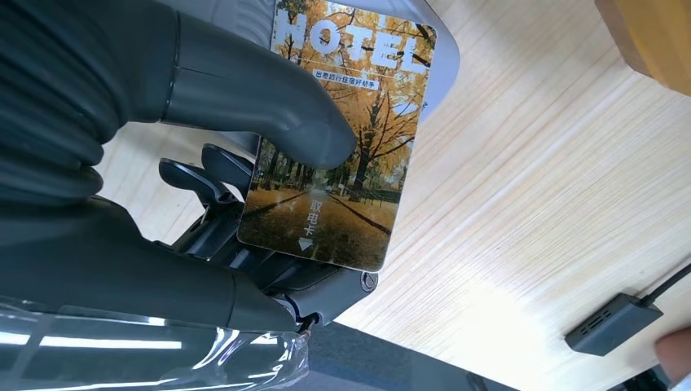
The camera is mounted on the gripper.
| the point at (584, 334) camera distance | 294 mm |
